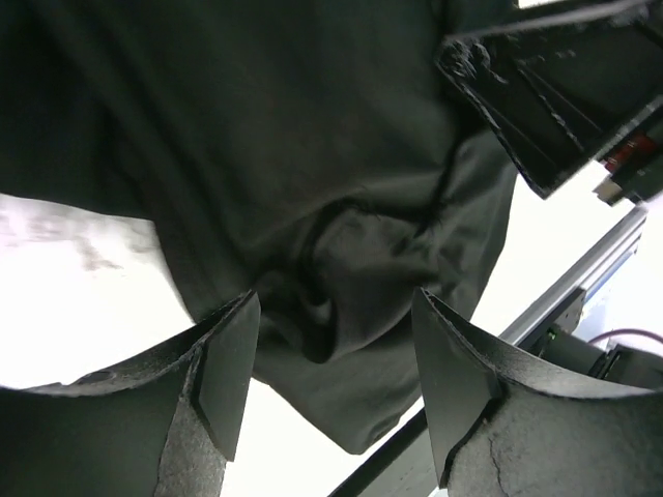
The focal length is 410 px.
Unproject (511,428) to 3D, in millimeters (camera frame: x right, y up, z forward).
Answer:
(28, -29, 65)

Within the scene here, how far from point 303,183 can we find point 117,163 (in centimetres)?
6.8

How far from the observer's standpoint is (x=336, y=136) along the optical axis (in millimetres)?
167

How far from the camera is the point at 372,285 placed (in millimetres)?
219

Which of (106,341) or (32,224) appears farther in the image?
(106,341)

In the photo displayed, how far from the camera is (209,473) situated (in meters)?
0.095

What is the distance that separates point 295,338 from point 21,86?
0.423ft

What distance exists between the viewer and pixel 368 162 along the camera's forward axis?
0.183 m

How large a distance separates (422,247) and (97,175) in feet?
0.539

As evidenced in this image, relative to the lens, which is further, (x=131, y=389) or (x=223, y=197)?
(x=223, y=197)

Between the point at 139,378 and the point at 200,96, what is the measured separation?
0.304 feet

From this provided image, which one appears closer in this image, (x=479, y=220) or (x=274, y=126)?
(x=274, y=126)

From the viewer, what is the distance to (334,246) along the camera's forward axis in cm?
19.9

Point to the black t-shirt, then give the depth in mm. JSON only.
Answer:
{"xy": [352, 249], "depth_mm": 207}

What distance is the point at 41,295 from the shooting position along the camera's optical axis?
137mm

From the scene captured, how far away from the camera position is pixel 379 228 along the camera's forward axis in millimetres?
208

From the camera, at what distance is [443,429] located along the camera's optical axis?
106 millimetres

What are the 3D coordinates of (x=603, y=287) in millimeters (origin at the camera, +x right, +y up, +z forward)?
(393, -55, 594)
